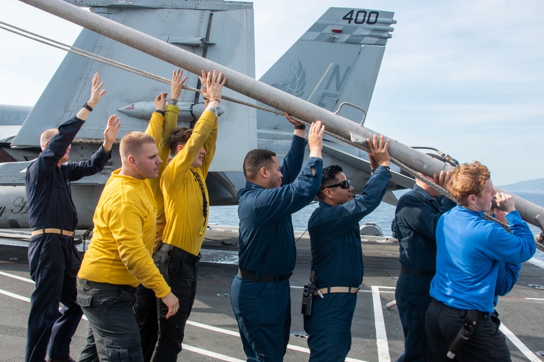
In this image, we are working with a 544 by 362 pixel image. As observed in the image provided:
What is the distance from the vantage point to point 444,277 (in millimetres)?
3099

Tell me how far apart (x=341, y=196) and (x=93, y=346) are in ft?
6.62

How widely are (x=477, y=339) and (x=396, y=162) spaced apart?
1.20 m

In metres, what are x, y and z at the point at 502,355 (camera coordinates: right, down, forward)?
(1.34, 1.02, 2.87)

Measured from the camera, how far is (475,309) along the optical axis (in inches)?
114

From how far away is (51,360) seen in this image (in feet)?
13.0

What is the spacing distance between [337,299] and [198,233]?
1.08 meters

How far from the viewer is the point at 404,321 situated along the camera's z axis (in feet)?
11.9

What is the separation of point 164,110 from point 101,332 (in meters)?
1.76

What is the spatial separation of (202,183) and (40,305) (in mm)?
1625

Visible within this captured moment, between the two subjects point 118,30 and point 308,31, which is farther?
point 308,31

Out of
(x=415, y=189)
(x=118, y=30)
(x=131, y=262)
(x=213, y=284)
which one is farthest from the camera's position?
(x=213, y=284)

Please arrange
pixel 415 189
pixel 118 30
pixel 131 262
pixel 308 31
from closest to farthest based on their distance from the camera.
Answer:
pixel 131 262, pixel 118 30, pixel 415 189, pixel 308 31

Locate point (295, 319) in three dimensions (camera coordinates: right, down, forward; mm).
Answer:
(294, 1726, 6019)

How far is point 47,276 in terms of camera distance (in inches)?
149

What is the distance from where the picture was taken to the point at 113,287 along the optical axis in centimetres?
296

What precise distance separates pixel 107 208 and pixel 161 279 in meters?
0.55

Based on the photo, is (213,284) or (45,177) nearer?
(45,177)

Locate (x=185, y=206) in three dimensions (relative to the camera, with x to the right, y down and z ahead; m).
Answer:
(-0.61, 0.19, 3.43)

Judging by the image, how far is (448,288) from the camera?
9.94 ft

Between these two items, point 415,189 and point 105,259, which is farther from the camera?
point 415,189

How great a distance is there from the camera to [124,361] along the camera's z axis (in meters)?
2.83

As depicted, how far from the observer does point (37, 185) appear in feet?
12.8
